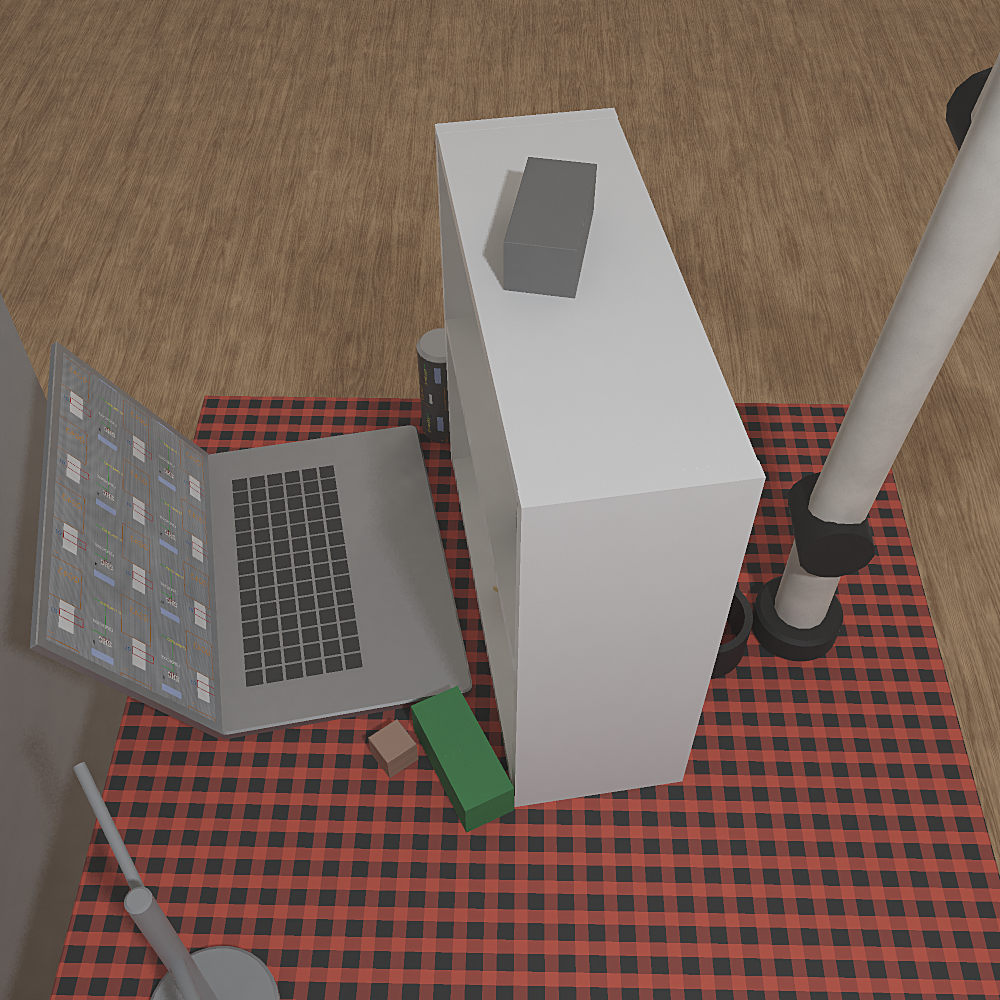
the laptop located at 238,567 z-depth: 118 cm
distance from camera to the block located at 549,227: 80 cm
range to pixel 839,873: 98 cm
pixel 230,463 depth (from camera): 127 cm
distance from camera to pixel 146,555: 108 cm
